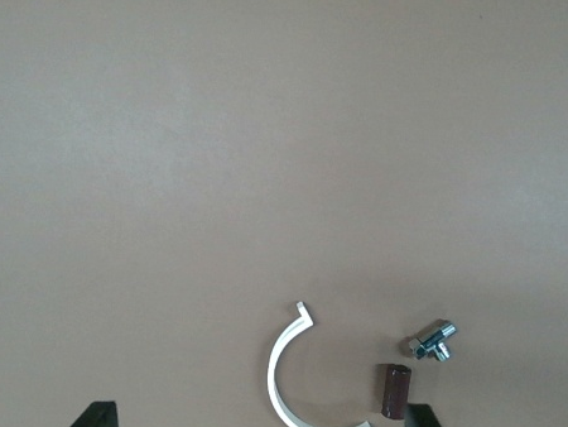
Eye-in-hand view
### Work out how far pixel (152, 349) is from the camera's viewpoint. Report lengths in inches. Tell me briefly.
Measured from the camera, pixel (152, 349) is 23.5 inches away.

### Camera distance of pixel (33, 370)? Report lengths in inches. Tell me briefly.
Pixel (33, 370) sits 23.6 inches from the camera.

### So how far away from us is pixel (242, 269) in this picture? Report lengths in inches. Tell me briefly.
From where the picture was taken, pixel (242, 269) is about 23.5 inches away.

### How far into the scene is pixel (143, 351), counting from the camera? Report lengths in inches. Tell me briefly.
The camera sees pixel (143, 351) at a depth of 23.5 inches.

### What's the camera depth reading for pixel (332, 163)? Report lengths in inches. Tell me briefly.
Seen from the camera, pixel (332, 163) lies at a depth of 23.3 inches.

